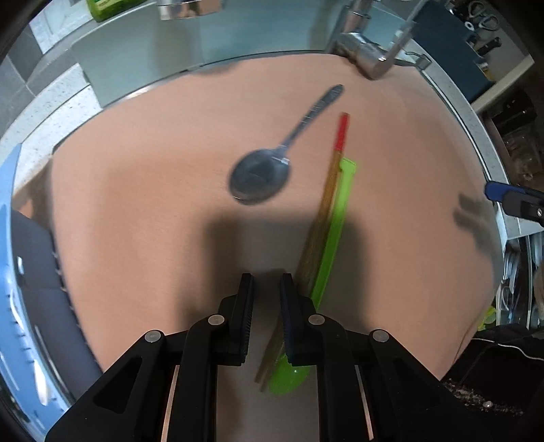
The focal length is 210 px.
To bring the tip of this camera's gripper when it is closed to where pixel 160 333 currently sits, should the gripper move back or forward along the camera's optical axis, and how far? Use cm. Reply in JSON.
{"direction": "back", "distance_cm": 6.6}

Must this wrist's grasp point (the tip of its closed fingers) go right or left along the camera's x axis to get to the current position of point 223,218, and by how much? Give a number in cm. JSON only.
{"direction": "left", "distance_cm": 2.8}

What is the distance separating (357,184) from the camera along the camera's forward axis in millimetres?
146

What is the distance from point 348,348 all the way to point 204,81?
0.215 m

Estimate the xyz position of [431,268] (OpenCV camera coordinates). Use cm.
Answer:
(14.3, 3.8, 14.1)

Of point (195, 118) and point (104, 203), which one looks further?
point (195, 118)

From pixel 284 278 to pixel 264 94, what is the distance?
0.148m

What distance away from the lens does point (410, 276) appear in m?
0.136

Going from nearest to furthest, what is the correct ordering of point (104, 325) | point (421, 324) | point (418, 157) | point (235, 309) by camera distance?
point (235, 309) < point (104, 325) < point (421, 324) < point (418, 157)

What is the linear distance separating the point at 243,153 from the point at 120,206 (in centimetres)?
9.8

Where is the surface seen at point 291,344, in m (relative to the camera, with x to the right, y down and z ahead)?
(0.008, 0.044, 0.068)

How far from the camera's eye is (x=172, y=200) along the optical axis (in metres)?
0.128

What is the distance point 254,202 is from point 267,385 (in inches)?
4.84

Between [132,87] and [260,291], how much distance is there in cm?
25.8

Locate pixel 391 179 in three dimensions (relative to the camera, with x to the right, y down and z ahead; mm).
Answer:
(104, -39, 153)

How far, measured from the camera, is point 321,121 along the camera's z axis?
15.5 cm

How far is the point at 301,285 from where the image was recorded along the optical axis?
124 millimetres

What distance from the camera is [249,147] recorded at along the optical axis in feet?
0.464

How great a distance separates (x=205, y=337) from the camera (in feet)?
0.213

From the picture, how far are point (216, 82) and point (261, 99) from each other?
4.7 cm

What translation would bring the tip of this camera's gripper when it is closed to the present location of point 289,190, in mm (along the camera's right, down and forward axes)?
(14, -58, 7)

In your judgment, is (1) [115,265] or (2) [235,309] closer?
(2) [235,309]

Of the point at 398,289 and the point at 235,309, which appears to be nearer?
the point at 235,309

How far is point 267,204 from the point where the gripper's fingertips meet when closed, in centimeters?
4.8

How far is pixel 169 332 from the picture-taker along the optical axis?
110 mm

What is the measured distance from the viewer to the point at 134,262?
0.384 feet

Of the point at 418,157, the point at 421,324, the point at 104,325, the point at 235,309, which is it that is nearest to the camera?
the point at 235,309
